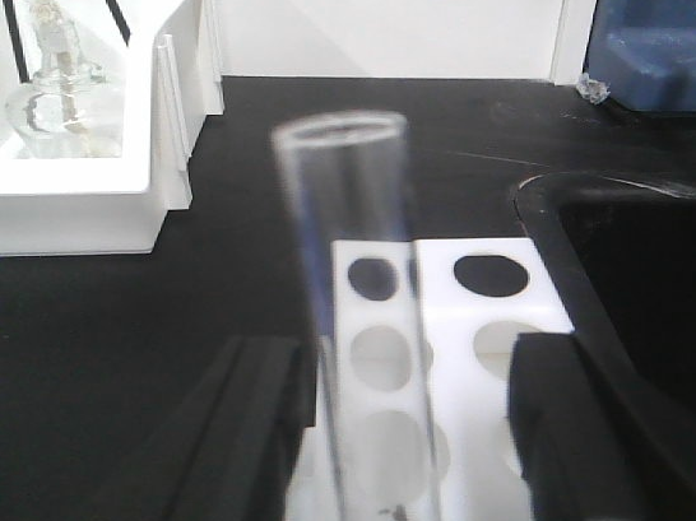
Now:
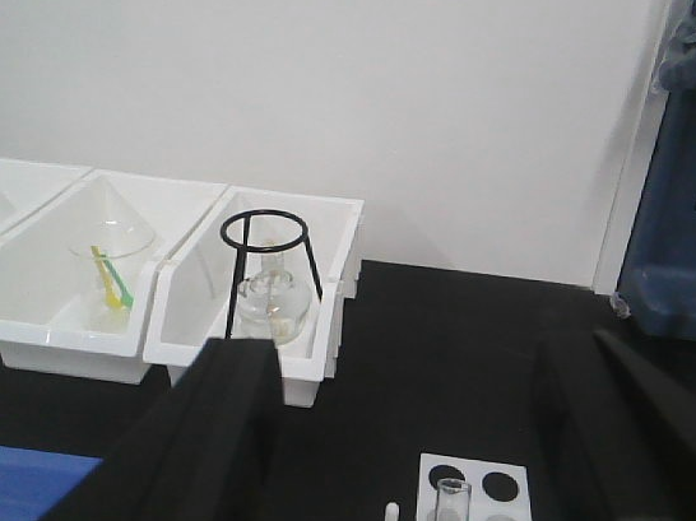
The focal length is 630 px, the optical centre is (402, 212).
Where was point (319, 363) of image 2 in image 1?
[137, 161]
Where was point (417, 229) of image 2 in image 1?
[304, 21]
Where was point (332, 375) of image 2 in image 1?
[184, 205]
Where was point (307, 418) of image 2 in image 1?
[146, 267]
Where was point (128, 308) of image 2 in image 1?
out of view
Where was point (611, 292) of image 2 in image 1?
[576, 79]
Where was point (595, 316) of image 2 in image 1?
[562, 105]
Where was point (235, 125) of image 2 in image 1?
out of view
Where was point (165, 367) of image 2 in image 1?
out of view
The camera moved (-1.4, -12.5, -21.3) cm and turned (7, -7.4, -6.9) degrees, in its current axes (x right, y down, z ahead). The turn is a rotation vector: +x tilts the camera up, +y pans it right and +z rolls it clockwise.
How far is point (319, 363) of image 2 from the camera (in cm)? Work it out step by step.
Same point in image 1: (137, 161)
Lens distortion: small
Corrected for the turn = (137, 161) rotated by (-7, 7.4, 6.9) degrees = (232, 213)
Shift in y = 213 − 363 = -150 px
Pixels from centre = 213 − 212 = 1 px
Depth = (focal length × move down − pixels from centre × move ahead) ÷ shift = (630 × (-12.5) − 1 × (-21.3)) ÷ (-150) = (-7875 − (-21.3)) ÷ (-150) = -7853.7 ÷ (-150) = 52.4 cm
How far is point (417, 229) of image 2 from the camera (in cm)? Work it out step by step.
Same point in image 1: (304, 21)
Lens distortion: small
Corrected for the turn = (304, 21) rotated by (-7, 7.4, 6.9) degrees = (406, 99)
Shift in y = 99 − 229 = -130 px
Pixels from centre = 99 − 212 = -113 px
Depth = (focal length × move down − pixels from centre × move ahead) ÷ shift = (630 × (-12.5) − (-113) × (-21.3)) ÷ (-130) = (-7875 − 2406.9) ÷ (-130) = -10281.9 ÷ (-130) = 79.1 cm
